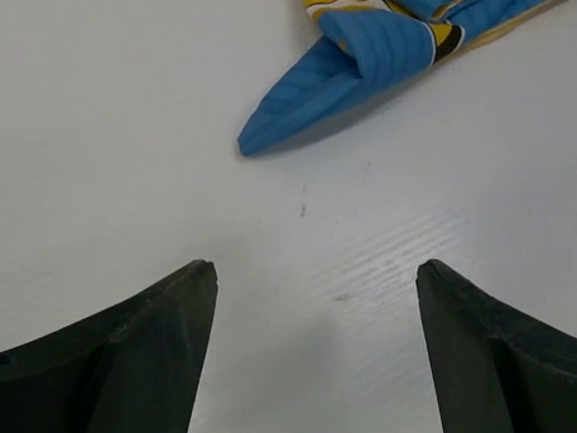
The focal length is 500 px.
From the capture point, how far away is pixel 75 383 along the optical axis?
7.5 centimetres

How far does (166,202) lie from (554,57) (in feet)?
0.818

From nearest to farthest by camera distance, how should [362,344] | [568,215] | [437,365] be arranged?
[437,365] → [362,344] → [568,215]

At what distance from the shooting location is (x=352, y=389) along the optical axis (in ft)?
0.774

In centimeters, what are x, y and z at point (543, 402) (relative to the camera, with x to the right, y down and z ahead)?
(3.2, 2.3, 5.9)

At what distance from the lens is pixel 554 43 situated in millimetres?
296

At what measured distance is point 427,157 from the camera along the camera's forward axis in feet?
0.885

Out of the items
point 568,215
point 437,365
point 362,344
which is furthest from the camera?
point 568,215

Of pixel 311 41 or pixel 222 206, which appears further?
pixel 311 41

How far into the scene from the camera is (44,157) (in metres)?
0.260

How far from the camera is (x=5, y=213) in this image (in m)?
0.251

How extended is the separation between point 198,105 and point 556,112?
0.689 feet

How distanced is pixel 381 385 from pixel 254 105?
0.161 metres

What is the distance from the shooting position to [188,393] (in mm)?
128

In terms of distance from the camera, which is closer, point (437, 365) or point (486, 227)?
point (437, 365)

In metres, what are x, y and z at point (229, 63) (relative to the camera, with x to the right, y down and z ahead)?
(-0.033, -0.086, 0.280)

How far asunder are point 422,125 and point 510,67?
0.073m

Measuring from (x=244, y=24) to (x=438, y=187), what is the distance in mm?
146

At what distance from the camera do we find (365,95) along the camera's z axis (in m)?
0.243

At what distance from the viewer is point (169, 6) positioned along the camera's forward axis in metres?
0.289

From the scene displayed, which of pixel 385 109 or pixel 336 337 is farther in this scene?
pixel 385 109

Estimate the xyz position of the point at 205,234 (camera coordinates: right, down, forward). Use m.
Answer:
(-0.041, 0.009, 0.252)

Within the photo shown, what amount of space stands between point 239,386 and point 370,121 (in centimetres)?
15.4
